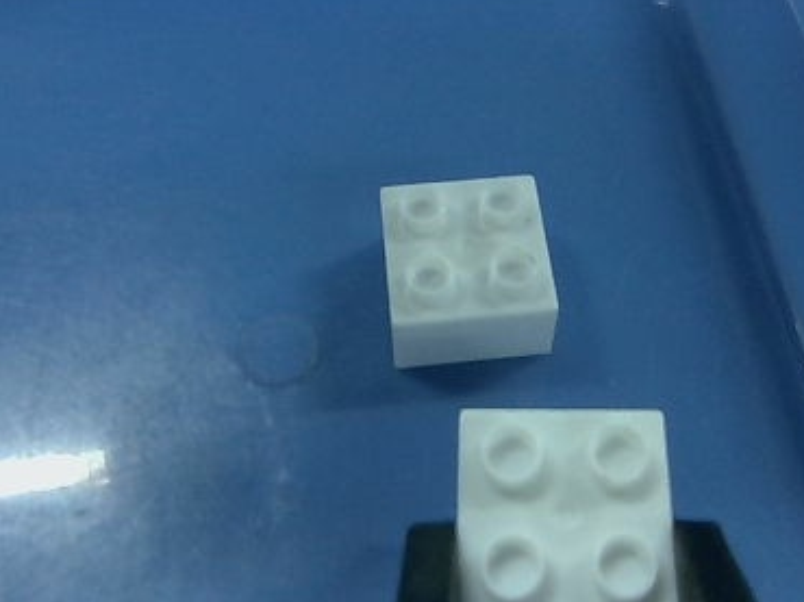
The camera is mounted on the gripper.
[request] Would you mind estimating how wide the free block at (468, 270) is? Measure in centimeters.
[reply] 3.1 cm
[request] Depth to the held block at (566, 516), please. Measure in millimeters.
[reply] 146 mm
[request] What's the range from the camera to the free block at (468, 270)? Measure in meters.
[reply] 0.195 m
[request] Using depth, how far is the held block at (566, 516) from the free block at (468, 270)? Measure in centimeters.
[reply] 6.1 cm
